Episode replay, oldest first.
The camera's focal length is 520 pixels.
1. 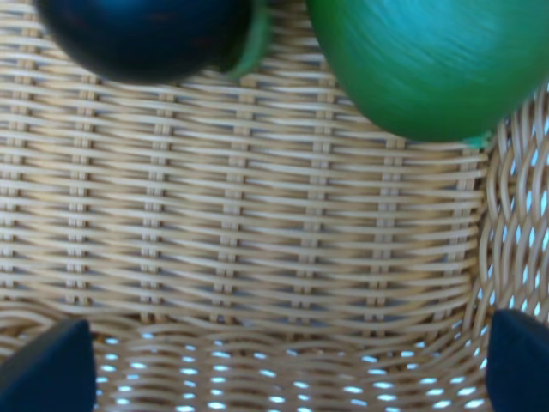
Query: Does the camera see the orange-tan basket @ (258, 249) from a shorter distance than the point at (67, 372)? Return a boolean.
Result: False
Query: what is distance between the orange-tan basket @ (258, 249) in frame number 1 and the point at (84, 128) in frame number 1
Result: 2.9 inches.
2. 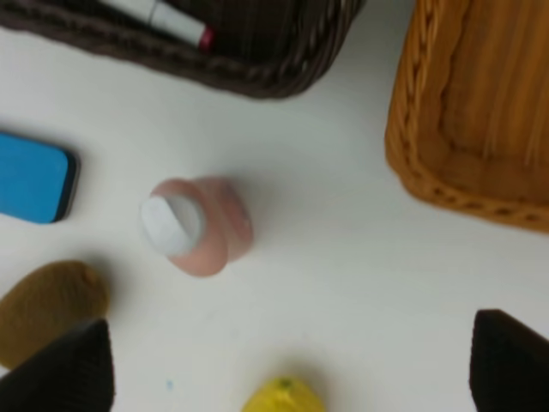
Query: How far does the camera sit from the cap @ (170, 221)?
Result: 8.9 inches.
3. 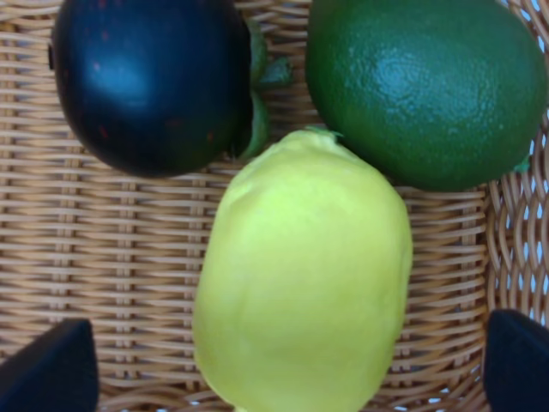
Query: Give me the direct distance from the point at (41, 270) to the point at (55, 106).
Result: 2.5 inches.
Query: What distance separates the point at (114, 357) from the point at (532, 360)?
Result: 6.1 inches.
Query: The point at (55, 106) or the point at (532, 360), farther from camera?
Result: The point at (55, 106).
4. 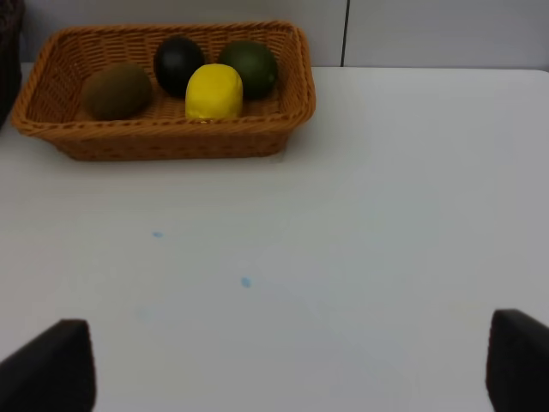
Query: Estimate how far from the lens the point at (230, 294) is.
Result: 16.9 inches.
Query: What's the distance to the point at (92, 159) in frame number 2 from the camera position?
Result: 13.2 inches.
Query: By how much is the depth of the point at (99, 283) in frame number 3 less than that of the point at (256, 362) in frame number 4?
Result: 7.3 inches.
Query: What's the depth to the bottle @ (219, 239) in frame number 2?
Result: 9.9 inches.
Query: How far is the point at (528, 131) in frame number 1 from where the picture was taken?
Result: 7.1 inches.
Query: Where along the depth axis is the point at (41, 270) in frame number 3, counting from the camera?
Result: 8.0 inches.
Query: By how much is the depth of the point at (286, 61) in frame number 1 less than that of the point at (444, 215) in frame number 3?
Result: 1.2 inches.
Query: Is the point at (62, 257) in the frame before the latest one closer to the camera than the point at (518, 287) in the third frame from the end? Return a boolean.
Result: True
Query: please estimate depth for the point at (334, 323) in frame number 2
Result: 13.1 inches.
